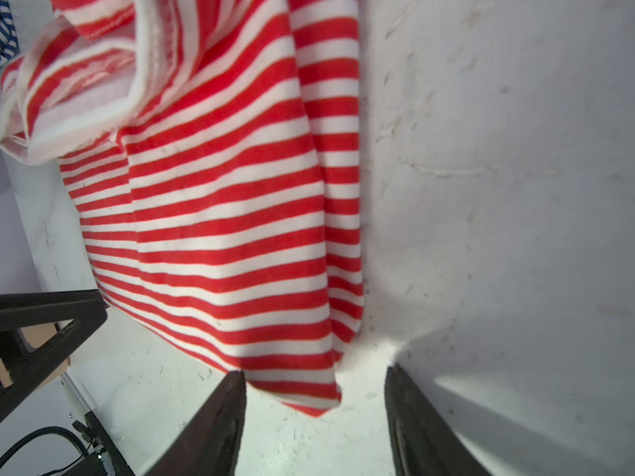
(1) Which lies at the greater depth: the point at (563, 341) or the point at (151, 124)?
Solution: That would be the point at (151, 124).
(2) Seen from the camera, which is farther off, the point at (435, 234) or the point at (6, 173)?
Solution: The point at (6, 173) is the more distant one.
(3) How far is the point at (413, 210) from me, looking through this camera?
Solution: 8.1 centimeters.
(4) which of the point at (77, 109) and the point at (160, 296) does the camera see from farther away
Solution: It would be the point at (160, 296).
